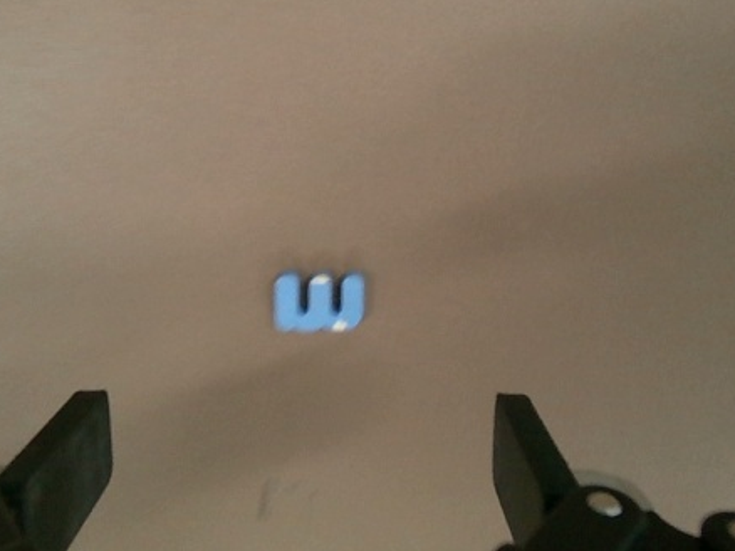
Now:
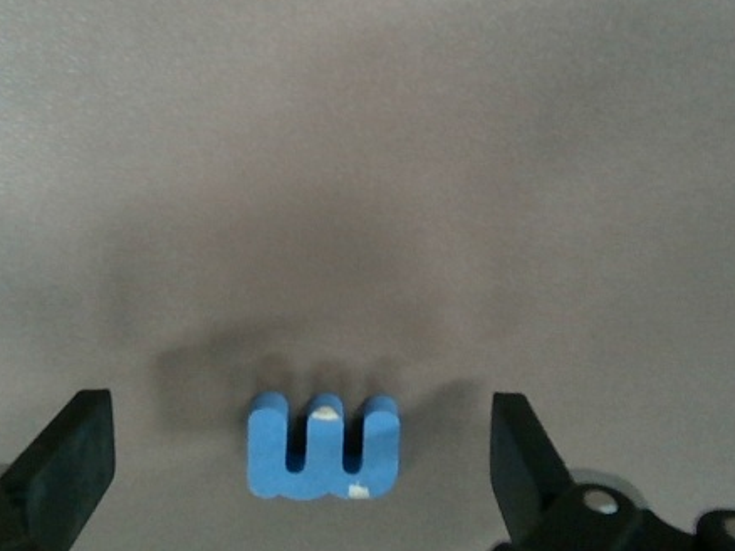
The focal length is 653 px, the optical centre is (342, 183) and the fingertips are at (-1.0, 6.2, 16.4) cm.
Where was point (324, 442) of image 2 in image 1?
[320, 298]
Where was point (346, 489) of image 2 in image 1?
[332, 325]
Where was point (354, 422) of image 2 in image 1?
[337, 285]
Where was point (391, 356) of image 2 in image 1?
[359, 247]
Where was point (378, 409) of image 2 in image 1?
[351, 276]
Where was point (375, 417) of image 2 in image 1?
[349, 280]
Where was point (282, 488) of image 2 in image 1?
[296, 323]
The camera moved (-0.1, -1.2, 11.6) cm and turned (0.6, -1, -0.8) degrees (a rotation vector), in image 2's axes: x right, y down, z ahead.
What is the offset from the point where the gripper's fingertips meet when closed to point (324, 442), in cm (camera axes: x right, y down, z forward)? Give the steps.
Match in image 1: (320, 298)
Lens distortion: small
Corrected for the turn = (320, 298) rotated by (-0.6, 1, 0.8) degrees = (330, 305)
Parallax in y = 305 - 442 = -137 px
Pixels from centre = 305 - 183 = 122 px
Depth = (focal length × move down - pixels from centre × move ahead) / parallax = (653 × (-1.2) - 122 × 11.6) / (-137) = (-783.6 - 1415.2) / (-137) = -2198.8 / (-137) = 16.0 cm
Right of the camera = (x - centre x) × depth / focal length = (324 - 342) × 16.0 / 653 = -0.4 cm
Down from the camera = (y - centre y) × depth / focal length = (442 - 183) × 16.0 / 653 = 6.3 cm
Offset = (right, down, depth) - fingertips = (-0.4, 6.3, 16.0) - (-1.0, 6.2, 16.4) = (0.6, 0.1, -0.4) cm
Between the fingers? yes
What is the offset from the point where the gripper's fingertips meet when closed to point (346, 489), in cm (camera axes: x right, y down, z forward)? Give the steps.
Match in image 1: (332, 325)
Lens distortion: small
Corrected for the turn = (332, 325) rotated by (-0.6, 1, 0.8) degrees = (341, 332)
Parallax in y = 332 - 489 = -157 px
Pixels from centre = 332 - 183 = 149 px
Depth = (focal length × move down - pixels from centre × move ahead) / parallax = (653 × (-1.2) - 149 × 11.6) / (-157) = (-783.6 - 1728.4) / (-157) = -2512 / (-157) = 16.0 cm
Right of the camera = (x - centre x) × depth / focal length = (346 - 342) × 16.0 / 653 = 0.1 cm
Down from the camera = (y - centre y) × depth / focal length = (489 - 183) × 16.0 / 653 = 7.5 cm
Offset = (right, down, depth) - fingertips = (0.1, 7.5, 16.0) - (-1.0, 6.2, 16.4) = (1.1, 1.3, -0.4) cm
Between the fingers? maybe
